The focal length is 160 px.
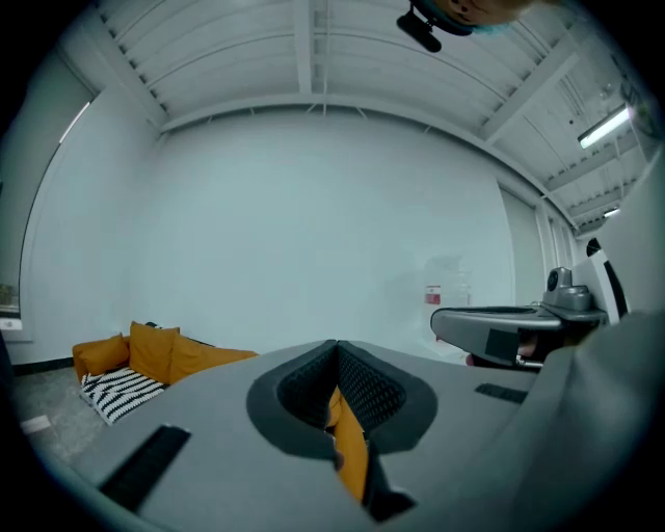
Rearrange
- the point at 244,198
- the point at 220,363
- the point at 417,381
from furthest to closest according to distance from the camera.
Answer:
the point at 244,198, the point at 220,363, the point at 417,381

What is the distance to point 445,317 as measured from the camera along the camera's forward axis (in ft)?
0.346

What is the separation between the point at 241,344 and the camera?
73.7cm

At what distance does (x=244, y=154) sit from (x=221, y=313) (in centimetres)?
109.4

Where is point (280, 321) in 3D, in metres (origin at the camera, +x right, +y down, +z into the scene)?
(-0.283, 0.294, 0.760)

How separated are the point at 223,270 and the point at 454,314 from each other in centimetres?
99.2

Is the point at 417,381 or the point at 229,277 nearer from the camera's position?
the point at 417,381

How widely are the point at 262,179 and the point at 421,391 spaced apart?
3.715 feet

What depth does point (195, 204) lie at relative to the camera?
847 mm

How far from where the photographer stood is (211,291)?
0.764 m

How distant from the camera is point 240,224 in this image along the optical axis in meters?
0.823

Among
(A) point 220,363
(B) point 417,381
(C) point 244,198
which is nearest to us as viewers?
(B) point 417,381

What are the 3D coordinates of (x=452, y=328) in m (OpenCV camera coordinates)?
(0.089, 0.048, 0.097)

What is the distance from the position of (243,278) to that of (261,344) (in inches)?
14.45

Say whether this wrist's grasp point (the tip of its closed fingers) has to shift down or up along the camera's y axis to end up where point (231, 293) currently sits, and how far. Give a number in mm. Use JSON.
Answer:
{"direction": "down", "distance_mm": 105}

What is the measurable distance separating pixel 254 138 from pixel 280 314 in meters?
1.291

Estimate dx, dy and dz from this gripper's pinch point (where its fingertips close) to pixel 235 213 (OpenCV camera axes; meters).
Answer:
(-0.610, -0.365, 0.723)

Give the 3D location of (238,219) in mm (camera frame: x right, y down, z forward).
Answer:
(-572, -269, 828)

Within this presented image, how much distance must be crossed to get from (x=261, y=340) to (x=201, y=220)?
850 millimetres

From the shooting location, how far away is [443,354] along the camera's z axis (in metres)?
0.629

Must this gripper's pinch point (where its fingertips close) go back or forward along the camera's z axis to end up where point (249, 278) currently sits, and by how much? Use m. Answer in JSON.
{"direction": "forward", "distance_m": 0.671}

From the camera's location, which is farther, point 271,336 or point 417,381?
point 271,336

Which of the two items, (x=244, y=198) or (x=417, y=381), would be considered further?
(x=244, y=198)

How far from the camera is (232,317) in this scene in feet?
2.469

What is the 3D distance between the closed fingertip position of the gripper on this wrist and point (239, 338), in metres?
0.897

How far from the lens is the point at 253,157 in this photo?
2.969 feet

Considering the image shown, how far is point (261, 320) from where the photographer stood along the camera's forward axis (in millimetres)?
759
